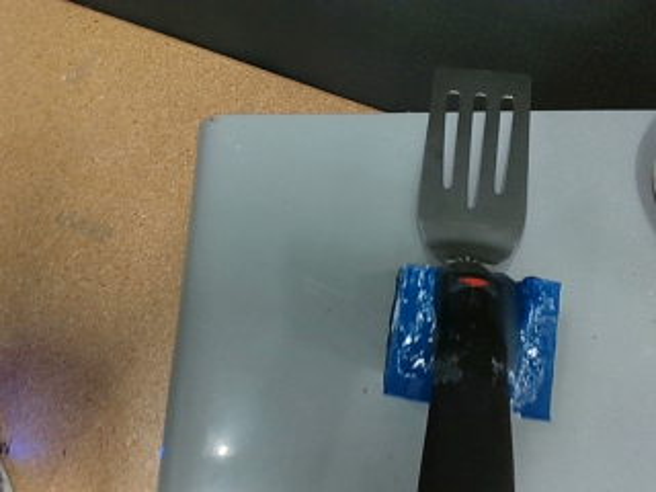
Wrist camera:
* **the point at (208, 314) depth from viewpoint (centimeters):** 24
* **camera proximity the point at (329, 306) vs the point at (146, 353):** point at (329, 306)
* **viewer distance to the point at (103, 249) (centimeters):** 52
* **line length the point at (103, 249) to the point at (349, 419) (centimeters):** 36
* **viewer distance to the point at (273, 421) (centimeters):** 23
